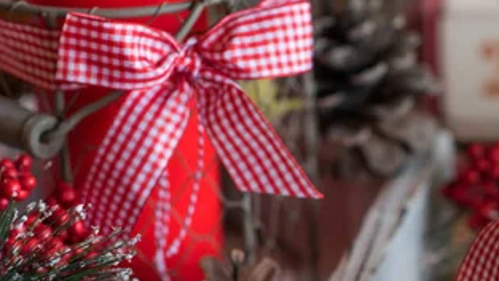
Given the gingham bow @ (174, 91) and the pine cone @ (367, 83), the farther one from the lens is the pine cone.
Pixel (428, 16) lies at roughly 38.9 inches from the camera.
Ranking pixel (82, 64) and pixel (410, 158) by depth, the farther comes out as pixel (410, 158).
In camera coordinates, pixel (297, 26) has a depth of 28.5 inches.
The segment joining the gingham bow @ (174, 91) and the pine cone @ (367, 83) has a length of 5.9 inches.
The distance from pixel (82, 64) to pixel (410, 158) is 8.0 inches.
Taking depth into account, pixel (428, 16) and pixel (297, 26) are 10.6 inches apart.
